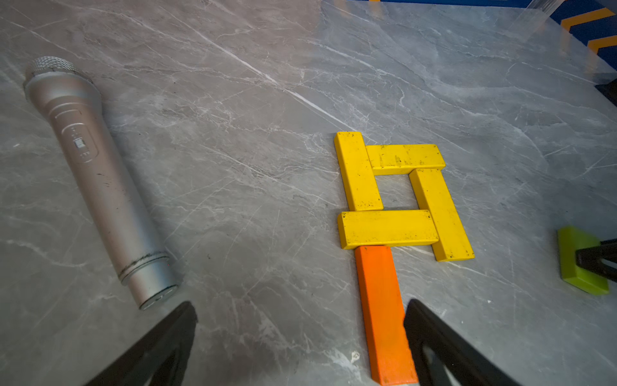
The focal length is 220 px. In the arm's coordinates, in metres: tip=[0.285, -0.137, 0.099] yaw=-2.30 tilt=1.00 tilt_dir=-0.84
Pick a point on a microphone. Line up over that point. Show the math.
Microphone: at (97, 180)
Spot straight below the gripper: (284, 316)
Error right in the image ≈ -0.148 m
Error up in the image ≈ 0.084 m
Image right, in the arm's axes = (cos(yaw), sin(yaw)) = (cos(-2.30), sin(-2.30)) = (-0.666, -0.746)
Image up, in the arm's axes = (-sin(yaw), cos(yaw)) = (0.746, -0.666)
Move = error right × image right + error up × image up = -0.148 × (-0.666, -0.746) + 0.084 × (0.746, -0.666) = (0.161, 0.054) m
Goal = tip + move = (0.285, -0.137) + (0.161, 0.054) = (0.446, -0.083) m
Length of the move = √(0.161² + 0.054²) = 0.170 m
Lined up before the move (within 0.02 m)? 0.170 ≥ 0.02, so no
